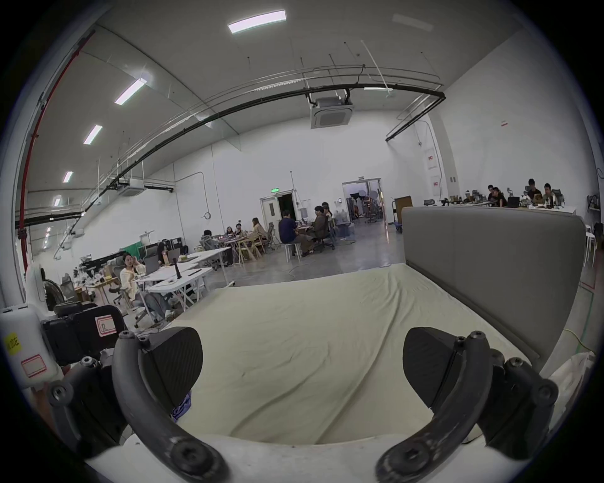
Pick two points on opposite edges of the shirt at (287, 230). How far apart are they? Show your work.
Real span ≈ 61.0 cm
Endpoints: (287, 217), (287, 243)
Apparent span = 243 − 217 = 26 px
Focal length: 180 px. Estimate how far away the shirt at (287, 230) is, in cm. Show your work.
Distance = focal length × real span / apparent span = 180 × 61.0 / 26 = 422.3 cm
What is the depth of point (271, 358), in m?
0.699
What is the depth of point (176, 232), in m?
7.841
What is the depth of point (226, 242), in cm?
498.1
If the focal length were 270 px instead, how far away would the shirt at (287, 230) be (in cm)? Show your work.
Distance = focal length × real span / apparent span = 270 × 61.0 / 26 = 633.5 cm
